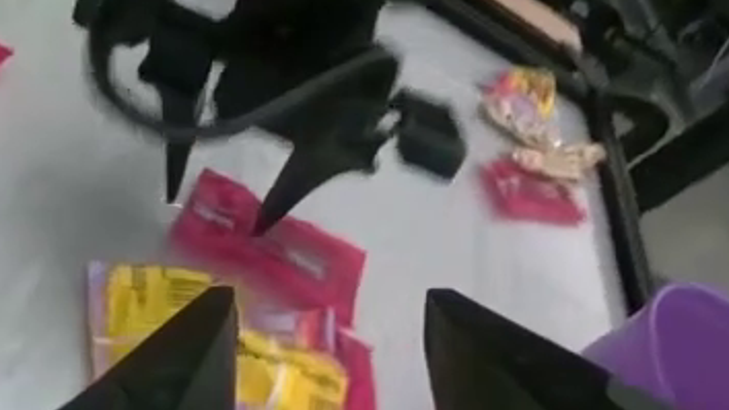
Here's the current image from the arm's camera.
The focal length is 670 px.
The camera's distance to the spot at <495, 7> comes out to 73 centimeters.
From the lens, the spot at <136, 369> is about 7 centimeters away.
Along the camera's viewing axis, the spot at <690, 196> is 313 centimeters out.
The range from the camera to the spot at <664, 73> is 234 centimeters.
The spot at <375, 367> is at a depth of 37 centimeters.
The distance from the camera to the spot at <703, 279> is 273 centimeters.
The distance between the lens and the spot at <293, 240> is 39 centimeters.
